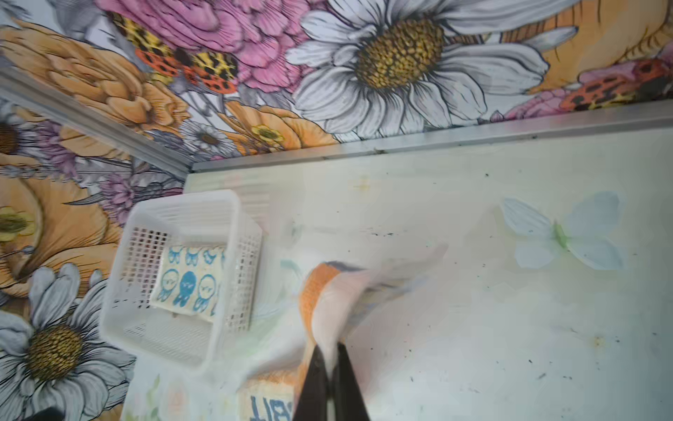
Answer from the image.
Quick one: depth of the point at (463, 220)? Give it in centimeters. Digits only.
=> 31.6
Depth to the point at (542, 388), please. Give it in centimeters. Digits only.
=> 24.5
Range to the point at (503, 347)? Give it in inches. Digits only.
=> 10.5
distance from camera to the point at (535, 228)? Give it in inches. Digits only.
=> 11.0
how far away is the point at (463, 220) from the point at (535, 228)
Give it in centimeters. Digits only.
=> 7.5
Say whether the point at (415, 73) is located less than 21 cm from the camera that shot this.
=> no
